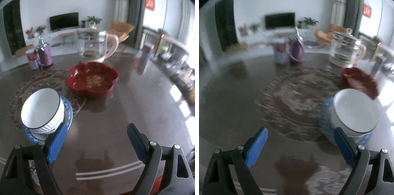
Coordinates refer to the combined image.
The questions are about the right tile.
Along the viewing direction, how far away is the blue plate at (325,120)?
19.1cm

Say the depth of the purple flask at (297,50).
38.8cm

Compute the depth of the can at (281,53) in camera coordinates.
39.2cm

